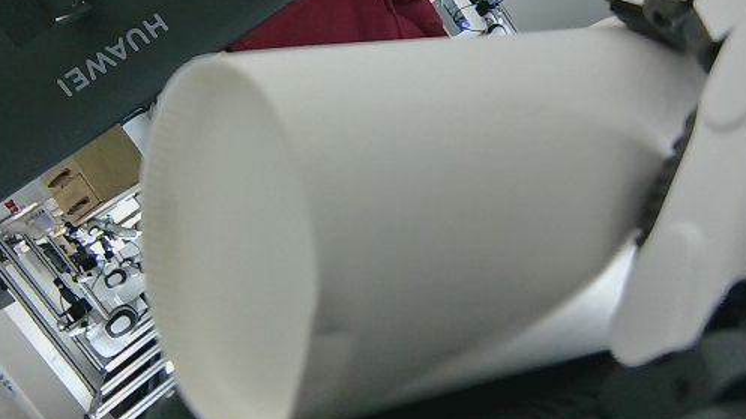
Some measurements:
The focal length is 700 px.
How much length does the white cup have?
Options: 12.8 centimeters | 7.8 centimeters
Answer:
7.8 centimeters
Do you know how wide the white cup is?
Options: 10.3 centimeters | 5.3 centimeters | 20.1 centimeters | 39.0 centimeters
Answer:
5.3 centimeters
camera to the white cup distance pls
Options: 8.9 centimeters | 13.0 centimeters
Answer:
8.9 centimeters
